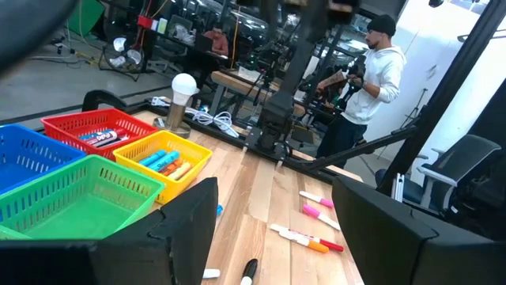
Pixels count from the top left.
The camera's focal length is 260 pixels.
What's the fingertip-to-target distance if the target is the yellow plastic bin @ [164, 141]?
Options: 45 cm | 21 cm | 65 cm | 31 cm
45 cm
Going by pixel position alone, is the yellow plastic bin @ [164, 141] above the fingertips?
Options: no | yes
yes
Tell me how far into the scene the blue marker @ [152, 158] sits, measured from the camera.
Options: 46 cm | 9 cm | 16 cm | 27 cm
46 cm
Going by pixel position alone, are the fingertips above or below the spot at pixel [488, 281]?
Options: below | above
above
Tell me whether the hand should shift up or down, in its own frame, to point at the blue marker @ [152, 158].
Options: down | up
down
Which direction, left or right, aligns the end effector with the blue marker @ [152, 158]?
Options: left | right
left
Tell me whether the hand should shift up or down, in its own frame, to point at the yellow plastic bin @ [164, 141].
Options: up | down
down
